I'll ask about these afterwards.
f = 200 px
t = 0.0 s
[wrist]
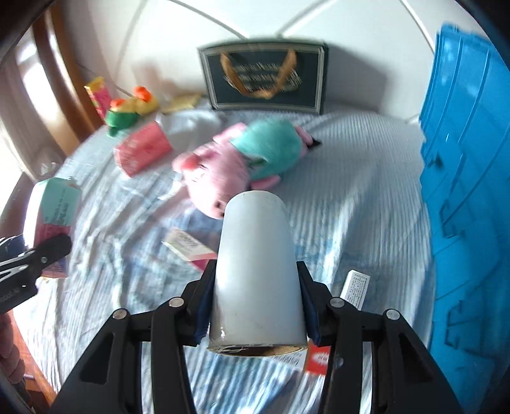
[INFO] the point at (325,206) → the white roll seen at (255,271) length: 0.204 m.
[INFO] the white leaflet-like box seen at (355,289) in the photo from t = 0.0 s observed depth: 0.185 m.
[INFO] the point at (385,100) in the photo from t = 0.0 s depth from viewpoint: 0.387 m.
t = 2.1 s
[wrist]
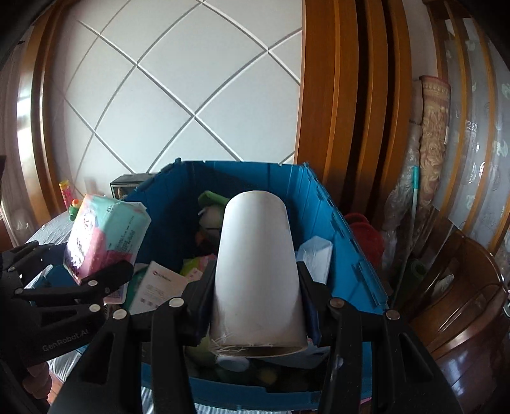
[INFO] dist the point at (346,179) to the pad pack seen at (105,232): 0.804 m.
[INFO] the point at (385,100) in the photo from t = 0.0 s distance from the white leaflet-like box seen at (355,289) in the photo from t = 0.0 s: 0.517 m.
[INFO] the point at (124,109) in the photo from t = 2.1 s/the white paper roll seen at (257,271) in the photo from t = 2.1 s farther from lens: The point at (124,109) in the photo from t = 2.1 s.
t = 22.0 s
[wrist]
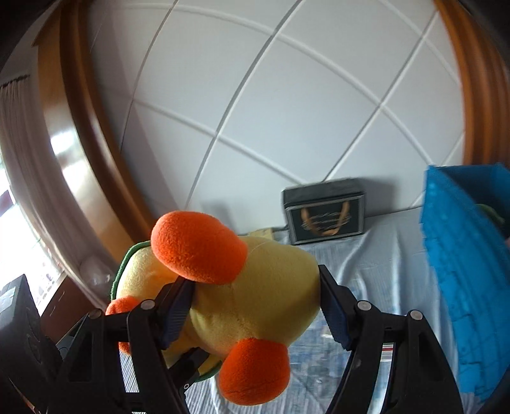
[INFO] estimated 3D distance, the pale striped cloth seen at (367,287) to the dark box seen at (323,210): 0.270 m.
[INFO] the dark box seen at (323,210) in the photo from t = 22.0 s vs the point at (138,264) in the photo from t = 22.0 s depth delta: 0.481 m.
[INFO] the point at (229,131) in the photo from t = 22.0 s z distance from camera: 0.618 m.
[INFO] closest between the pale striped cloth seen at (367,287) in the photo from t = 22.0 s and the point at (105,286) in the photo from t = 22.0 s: The pale striped cloth seen at (367,287) in the photo from t = 22.0 s.
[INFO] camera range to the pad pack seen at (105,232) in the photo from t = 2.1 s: 0.111 m.
